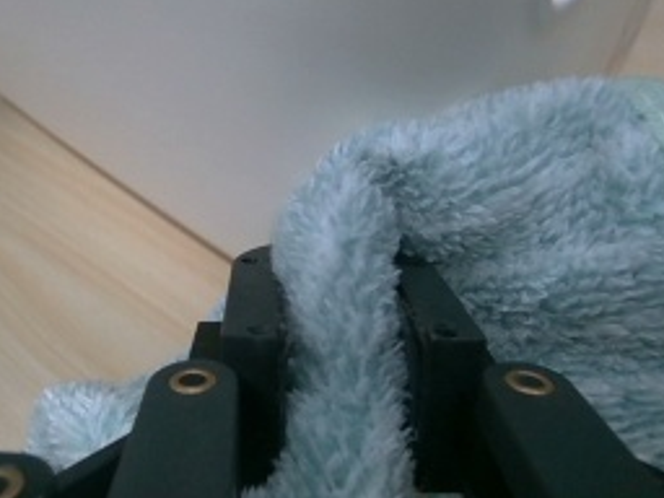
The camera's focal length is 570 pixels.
Need depth of the spot at pixel <626, 242> from the camera.
9.0 cm.
Distance of the spot at pixel <115, 180> from the lens?
21.8 cm.
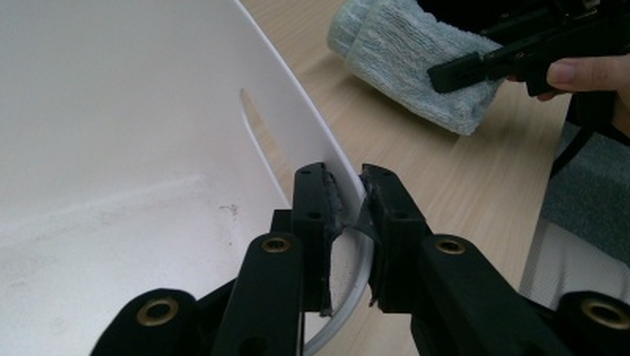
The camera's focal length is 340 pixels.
Need depth of the spot at pixel <230, 140> from the camera.
23.5 cm.
Distance of the spot at pixel <446, 145> from the lens?
31.7 cm.
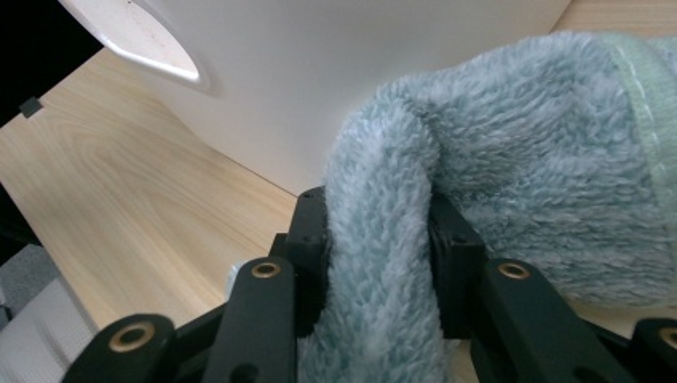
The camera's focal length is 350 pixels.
Need depth of the spot at pixel <142, 122> from the camera.
29.1 cm.
Distance of the spot at pixel <415, 308> from the lens?
7.1 cm.
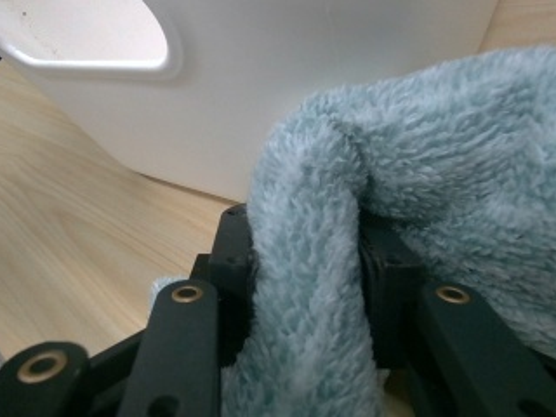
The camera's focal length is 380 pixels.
Need depth of the spot at pixel <357, 242> from the camera.
8.1 cm.
Distance of the spot at pixel <280, 395> from the lens?
6.9 cm.
